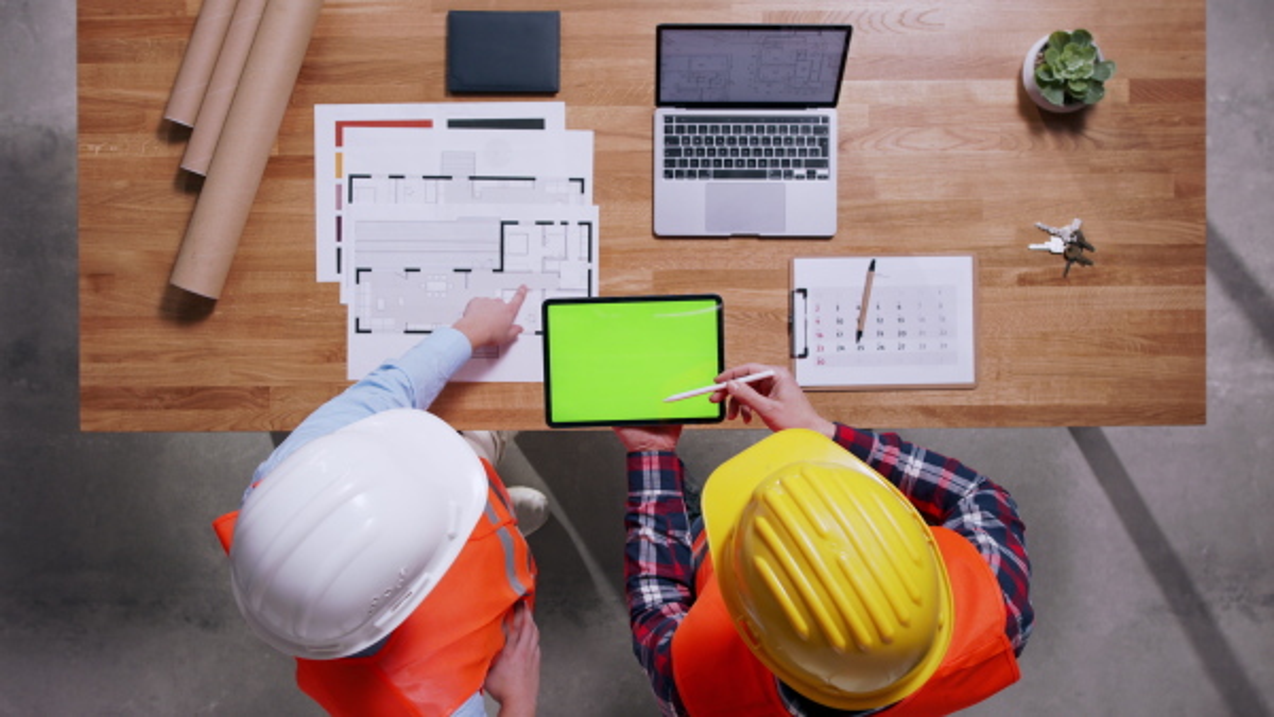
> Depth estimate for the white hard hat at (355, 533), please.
About 0.99 m.
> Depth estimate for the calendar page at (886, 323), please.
About 1.35 m.
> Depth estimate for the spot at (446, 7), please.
About 1.37 m.
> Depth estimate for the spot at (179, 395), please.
About 1.38 m.
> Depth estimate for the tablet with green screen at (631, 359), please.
About 1.32 m.
